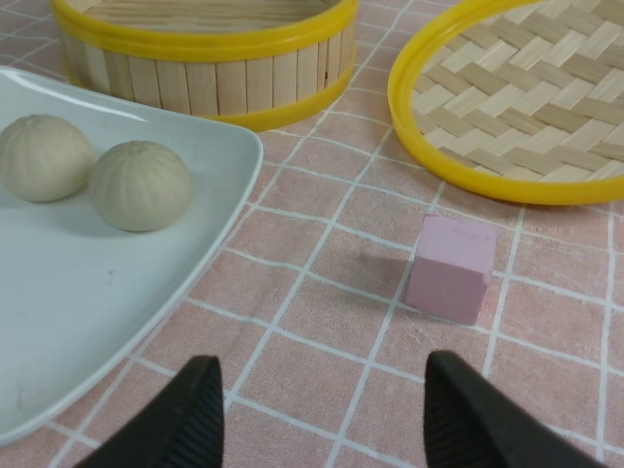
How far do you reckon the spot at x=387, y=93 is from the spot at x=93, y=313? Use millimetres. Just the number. 251
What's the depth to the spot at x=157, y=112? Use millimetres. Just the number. 377
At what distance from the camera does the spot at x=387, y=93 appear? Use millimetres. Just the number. 418
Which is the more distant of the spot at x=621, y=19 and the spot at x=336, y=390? spot at x=621, y=19
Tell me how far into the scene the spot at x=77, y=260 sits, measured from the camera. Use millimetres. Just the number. 301
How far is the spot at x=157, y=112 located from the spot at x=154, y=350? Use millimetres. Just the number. 175
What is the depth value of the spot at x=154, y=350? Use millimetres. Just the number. 263
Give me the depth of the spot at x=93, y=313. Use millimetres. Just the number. 276
